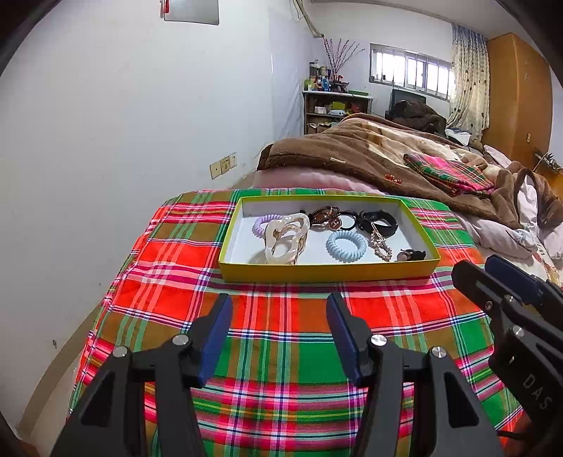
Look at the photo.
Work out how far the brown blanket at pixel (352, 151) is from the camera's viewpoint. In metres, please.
Approximately 0.584 m.
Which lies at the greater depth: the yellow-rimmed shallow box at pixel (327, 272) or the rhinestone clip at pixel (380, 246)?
Farther: the rhinestone clip
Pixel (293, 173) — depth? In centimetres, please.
About 53.7 cm.
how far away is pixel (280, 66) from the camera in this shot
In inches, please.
Approximately 55.4 in.
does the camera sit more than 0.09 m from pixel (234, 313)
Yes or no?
Yes.
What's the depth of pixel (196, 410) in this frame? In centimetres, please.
13.8 cm from the camera.
